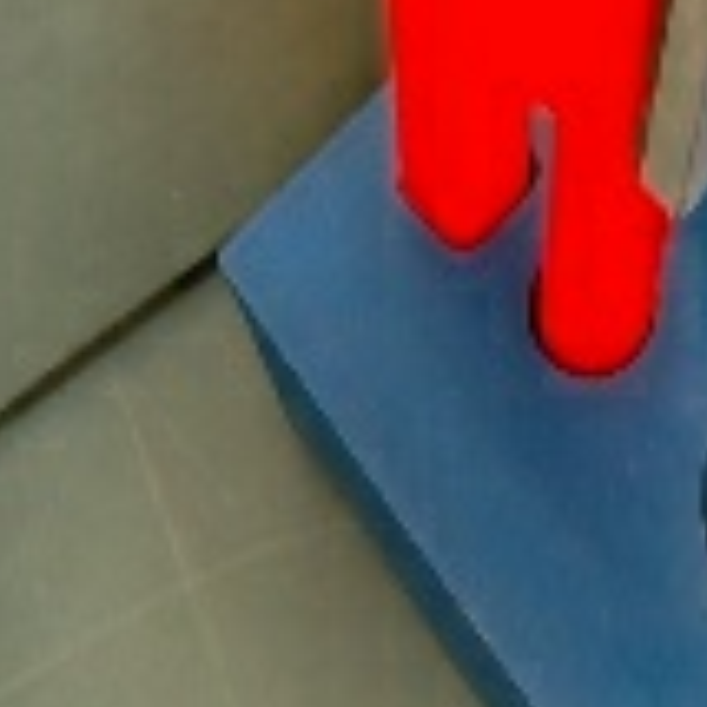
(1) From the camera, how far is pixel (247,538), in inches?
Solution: 9.2 in
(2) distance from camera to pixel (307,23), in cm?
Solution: 25.7 cm
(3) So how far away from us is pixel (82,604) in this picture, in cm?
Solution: 23.7 cm
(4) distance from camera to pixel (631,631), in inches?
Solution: 6.1 in
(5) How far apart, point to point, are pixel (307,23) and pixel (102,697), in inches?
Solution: 4.9 in
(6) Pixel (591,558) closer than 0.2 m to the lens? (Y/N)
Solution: Y
